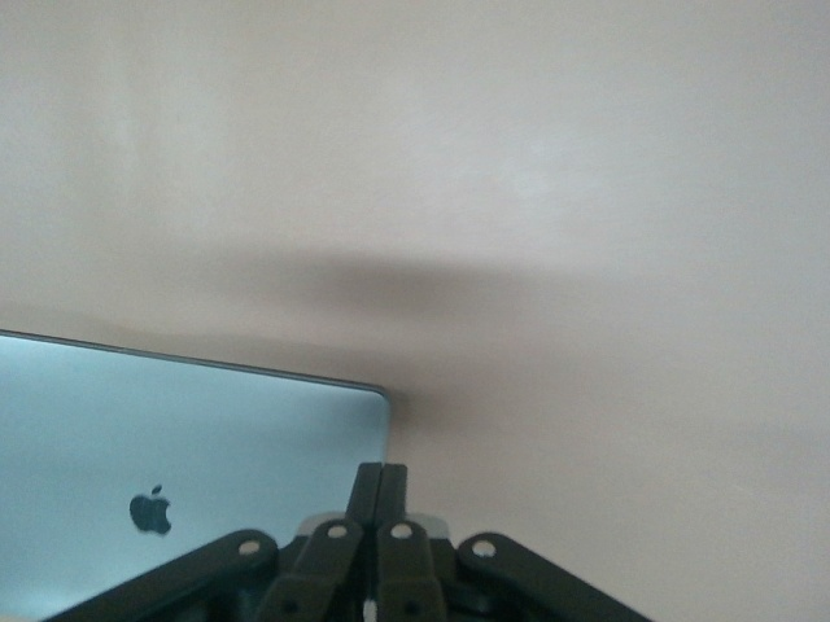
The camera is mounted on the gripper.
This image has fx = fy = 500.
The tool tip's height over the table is 152 millimetres.
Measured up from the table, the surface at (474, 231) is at 0 millimetres.
